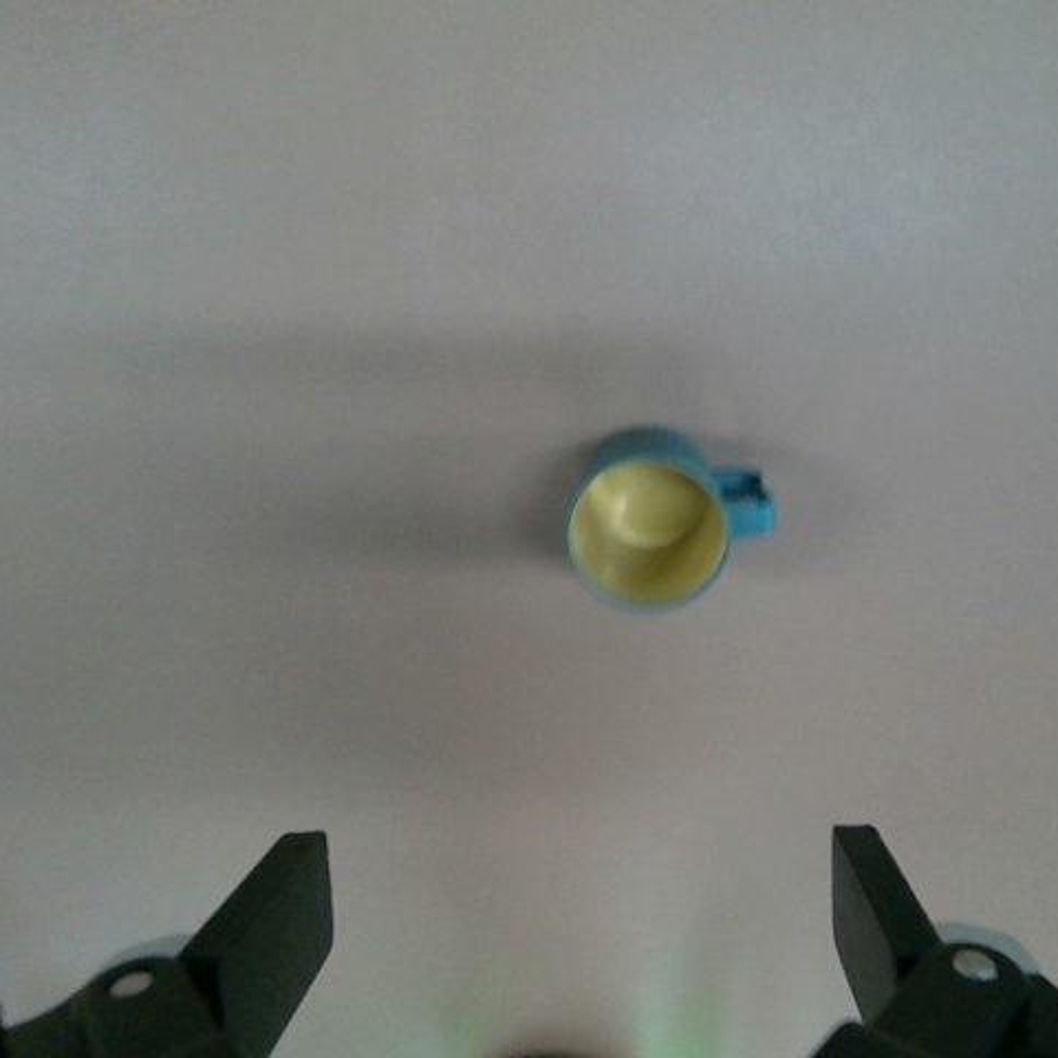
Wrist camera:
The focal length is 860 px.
The camera is separated from the cup at (x=655, y=527) by 0.52 meters.
The cup at (x=655, y=527) is roughly 0.10 meters across.
